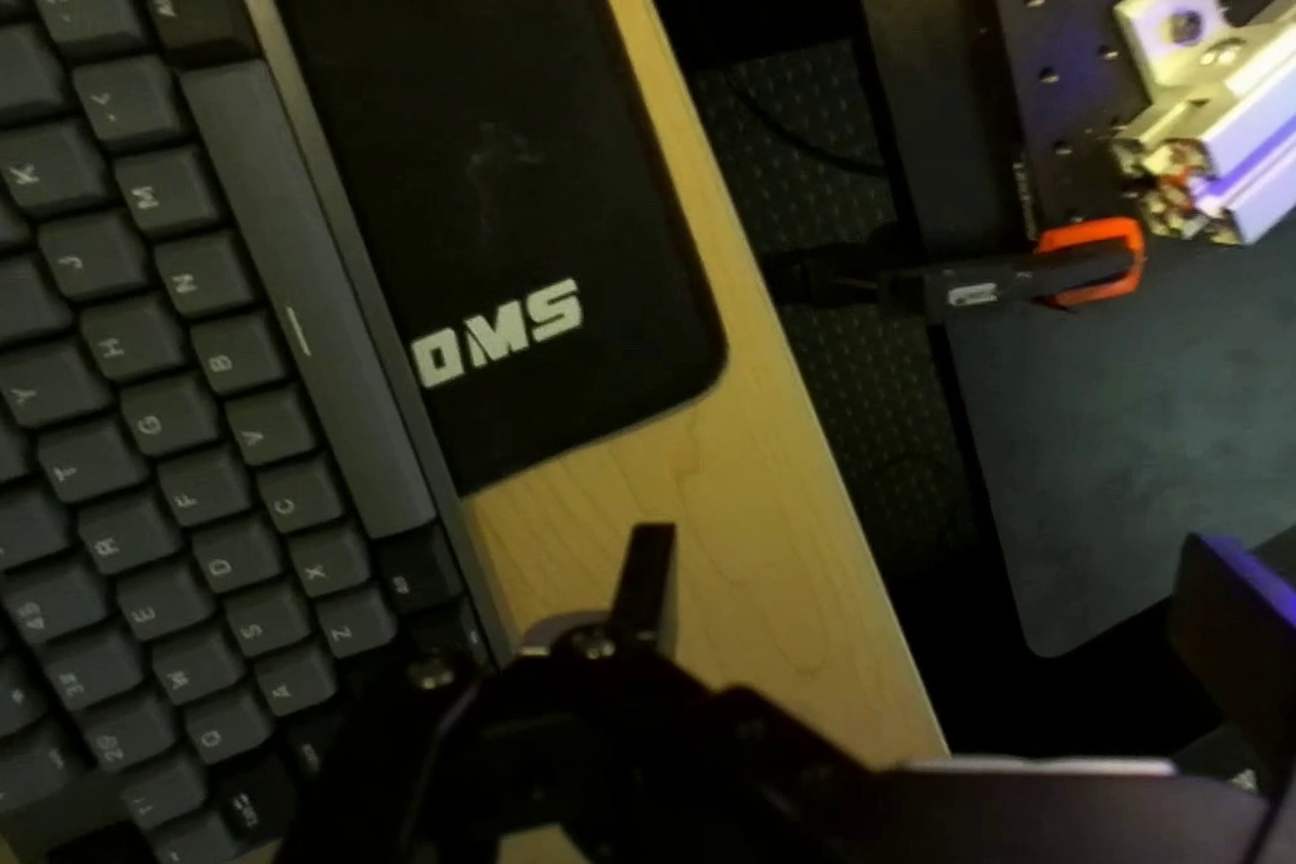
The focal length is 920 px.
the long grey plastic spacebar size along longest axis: 114 mm
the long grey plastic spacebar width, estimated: 18 mm
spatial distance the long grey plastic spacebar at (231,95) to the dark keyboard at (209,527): 102 mm
